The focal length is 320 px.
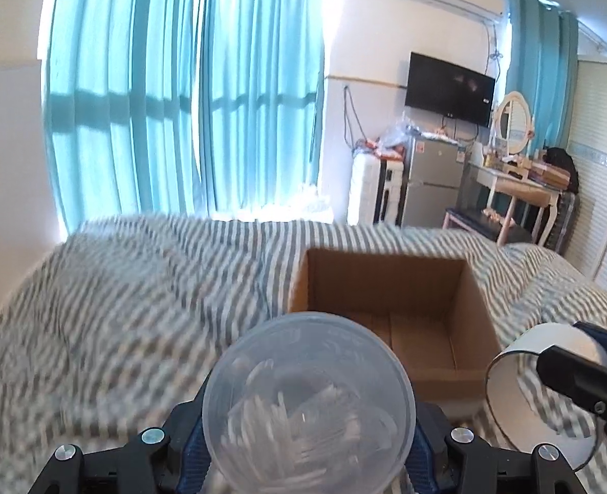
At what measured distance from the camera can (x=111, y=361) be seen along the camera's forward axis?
0.264 metres

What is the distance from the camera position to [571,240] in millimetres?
2058

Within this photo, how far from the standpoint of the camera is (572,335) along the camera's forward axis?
100 millimetres

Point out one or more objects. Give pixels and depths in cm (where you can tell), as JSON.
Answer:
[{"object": "open cardboard box", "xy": [385, 282], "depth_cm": 41.3}, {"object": "clear plastic tub", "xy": [308, 415]}, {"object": "tape roll", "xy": [538, 405], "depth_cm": 26.1}]

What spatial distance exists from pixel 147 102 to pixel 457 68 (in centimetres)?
207.7

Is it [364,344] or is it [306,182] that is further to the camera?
[306,182]

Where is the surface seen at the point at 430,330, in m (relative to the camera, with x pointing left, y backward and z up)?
(-0.183, -0.415, -0.115)

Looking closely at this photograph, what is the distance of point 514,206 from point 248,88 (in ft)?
6.250

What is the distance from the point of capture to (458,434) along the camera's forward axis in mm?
67

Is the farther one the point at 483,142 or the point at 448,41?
the point at 483,142

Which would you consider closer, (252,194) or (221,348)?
(221,348)

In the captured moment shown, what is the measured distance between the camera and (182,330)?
34.4 centimetres

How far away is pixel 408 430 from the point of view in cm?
7.3

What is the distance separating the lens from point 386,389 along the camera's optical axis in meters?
0.079

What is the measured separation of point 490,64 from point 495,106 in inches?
14.53

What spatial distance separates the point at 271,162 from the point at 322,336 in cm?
241.4

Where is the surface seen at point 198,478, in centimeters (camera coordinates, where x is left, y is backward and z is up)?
(2.9, -6.4, -6.1)

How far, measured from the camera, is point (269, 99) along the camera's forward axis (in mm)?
2170
